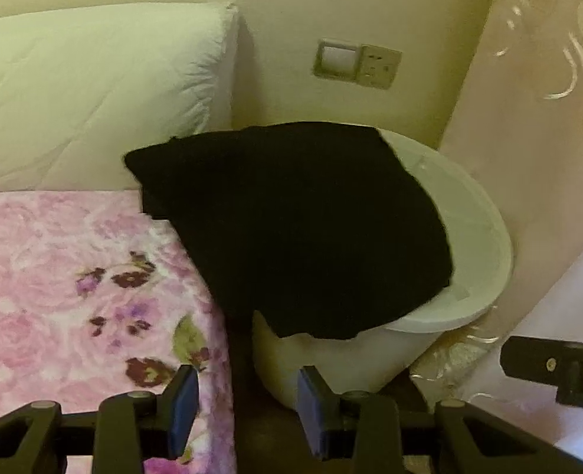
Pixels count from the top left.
Between the white plastic bucket located at [469, 271] and the black garment located at [304, 229], the one lying at greater depth is the white plastic bucket.
The distance between the camera and the white pillow located at [20, 100] comes out to 22.0 inches.
The scene depth at the spot at [465, 362] is 35.5 inches.
From the viewpoint, the spot at [313, 54] is farther than the spot at [409, 295] by approximately 9.3 inches.
The distance between the camera and the spot at [386, 3] comes out to 30.0 inches.
From the viewpoint of this photo, the spot at [570, 215] is 24.3 inches away.
Looking through the camera, the spot at [225, 195] is about 22.9 inches away.
